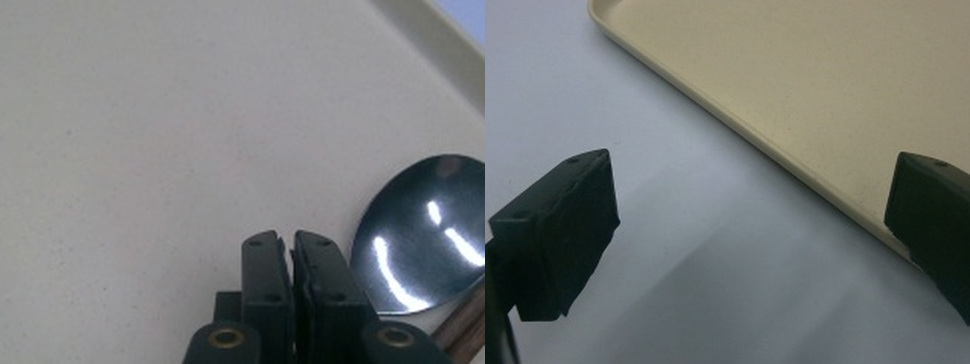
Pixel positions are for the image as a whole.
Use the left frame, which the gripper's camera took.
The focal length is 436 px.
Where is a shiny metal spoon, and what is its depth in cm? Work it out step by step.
Pixel: (433, 234)
Edges: (383, 187), (476, 280)
Size in the image = √((476 − 383)² + (280 − 187)²) = 132 px
Physical size ≈ 3.5 cm
Depth = focal length × physical size / size in the image = 436 × 3.5 / 132 = 11.6 cm
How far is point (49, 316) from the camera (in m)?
0.117
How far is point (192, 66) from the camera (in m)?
0.151
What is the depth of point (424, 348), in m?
0.066
